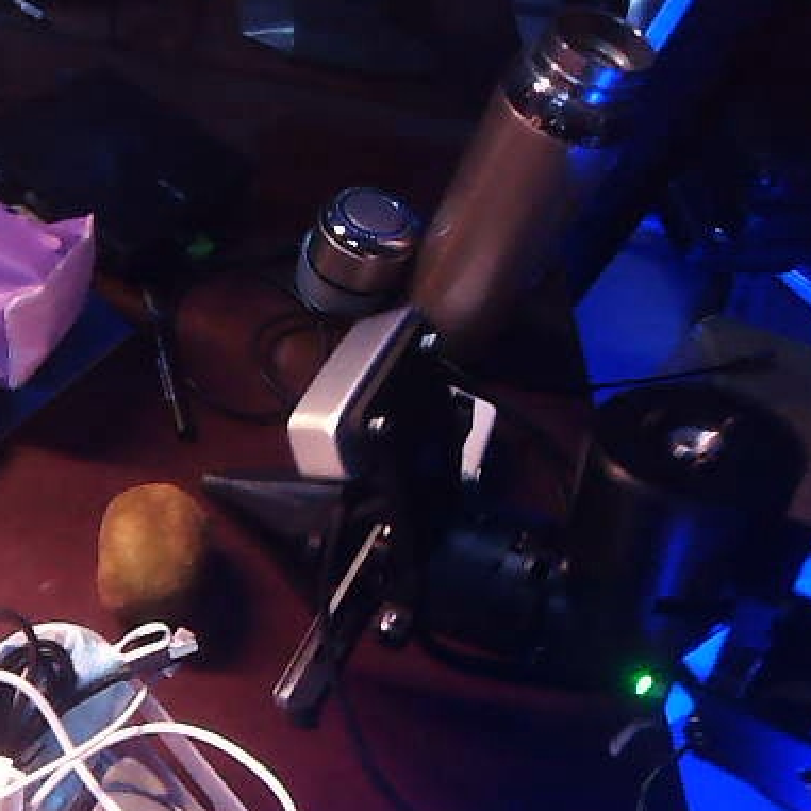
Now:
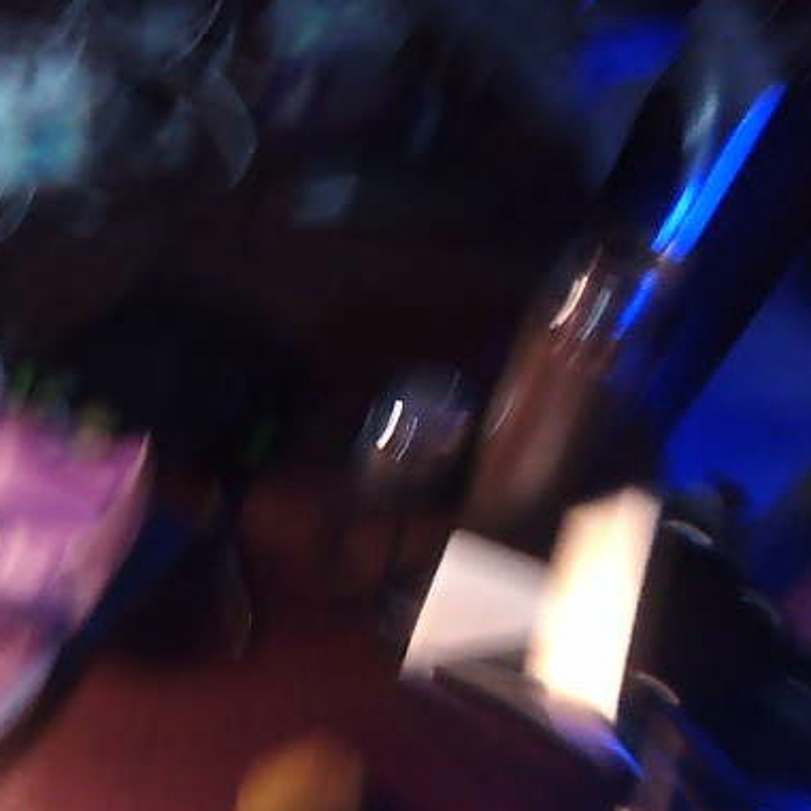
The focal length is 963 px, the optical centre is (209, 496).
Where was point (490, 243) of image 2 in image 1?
[424, 102]
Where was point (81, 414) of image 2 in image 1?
[14, 202]
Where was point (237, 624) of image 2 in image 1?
[169, 421]
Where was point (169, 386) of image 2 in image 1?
[107, 185]
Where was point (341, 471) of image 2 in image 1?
[276, 291]
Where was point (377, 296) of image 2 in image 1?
[315, 136]
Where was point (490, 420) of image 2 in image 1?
[432, 234]
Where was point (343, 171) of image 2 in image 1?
[284, 15]
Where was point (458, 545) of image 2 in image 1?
hidden
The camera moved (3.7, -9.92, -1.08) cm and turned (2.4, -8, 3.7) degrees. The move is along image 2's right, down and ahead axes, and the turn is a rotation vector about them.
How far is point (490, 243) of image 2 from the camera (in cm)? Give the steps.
Match in image 1: (424, 102)
Lens distortion: small
Corrected for the turn = (424, 102) rotated by (-2.4, 8, -3.7) degrees = (540, 116)
Disparity in y = 116 - 243 = -127 px
Pixels from centre = 116 - 496 = -380 px
Depth = (focal length * move down - pixels from centre * move ahead) / disparity = (963 * (-9.92) - (-380) * (-1.08)) / (-127) = (-9552.96 - 410.4) / (-127) = -9963.36 / (-127) = 78.5 cm
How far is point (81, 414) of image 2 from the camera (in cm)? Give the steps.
Match in image 1: (14, 202)
Lens distortion: small
Corrected for the turn = (14, 202) rotated by (-2.4, 8, -3.7) degrees = (136, 259)
Disparity in y = 259 - 414 = -155 px
Pixels from centre = 259 - 496 = -237 px
Depth = (focal length * move down - pixels from centre * move ahead) / disparity = (963 * (-9.92) - (-237) * (-1.08)) / (-155) = (-9552.96 - 255.96) / (-155) = -9808.92 / (-155) = 63.3 cm
